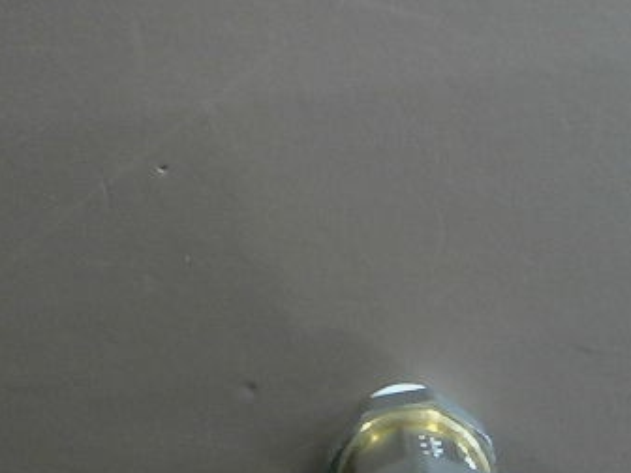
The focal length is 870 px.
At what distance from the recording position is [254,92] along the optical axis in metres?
0.23

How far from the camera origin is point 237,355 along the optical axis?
242 mm

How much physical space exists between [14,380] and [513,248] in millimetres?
141

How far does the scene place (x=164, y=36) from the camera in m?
0.23

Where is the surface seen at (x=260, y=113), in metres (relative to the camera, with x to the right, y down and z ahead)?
(-0.015, -0.033, 0.235)

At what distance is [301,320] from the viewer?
24.1cm

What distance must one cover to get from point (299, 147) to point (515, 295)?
71 millimetres

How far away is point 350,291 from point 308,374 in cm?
2.5

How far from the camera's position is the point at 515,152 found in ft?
0.77

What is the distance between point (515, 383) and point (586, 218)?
0.161ft

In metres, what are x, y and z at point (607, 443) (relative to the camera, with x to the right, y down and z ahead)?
(0.080, 0.057, 0.242)

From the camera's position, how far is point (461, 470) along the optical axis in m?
0.17

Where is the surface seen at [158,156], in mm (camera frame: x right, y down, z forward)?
(-42, -22, 237)

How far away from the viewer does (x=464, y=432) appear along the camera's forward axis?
0.21 metres

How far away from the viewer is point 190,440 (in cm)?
24.5

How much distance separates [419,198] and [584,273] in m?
0.05

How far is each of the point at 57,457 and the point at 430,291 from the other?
0.367 ft

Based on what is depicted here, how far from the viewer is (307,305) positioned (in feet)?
0.79
